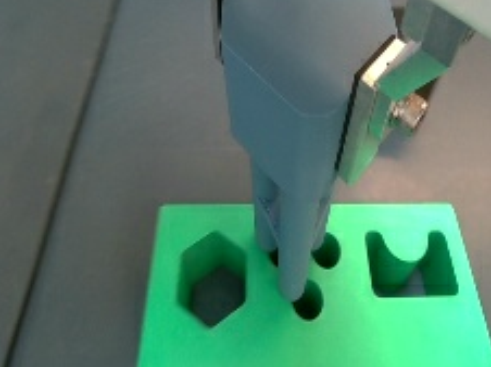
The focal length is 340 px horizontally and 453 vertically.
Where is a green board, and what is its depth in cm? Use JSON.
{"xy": [387, 324], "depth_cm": 22.6}
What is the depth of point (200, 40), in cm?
41.9
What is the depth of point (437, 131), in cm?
36.4
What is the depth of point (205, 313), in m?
0.27
